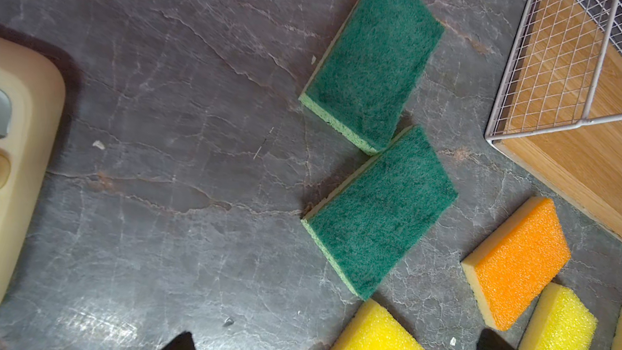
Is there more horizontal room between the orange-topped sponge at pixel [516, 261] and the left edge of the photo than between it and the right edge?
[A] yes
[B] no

[A] yes

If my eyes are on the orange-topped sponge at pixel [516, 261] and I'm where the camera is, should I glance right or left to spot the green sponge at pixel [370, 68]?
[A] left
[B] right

[A] left

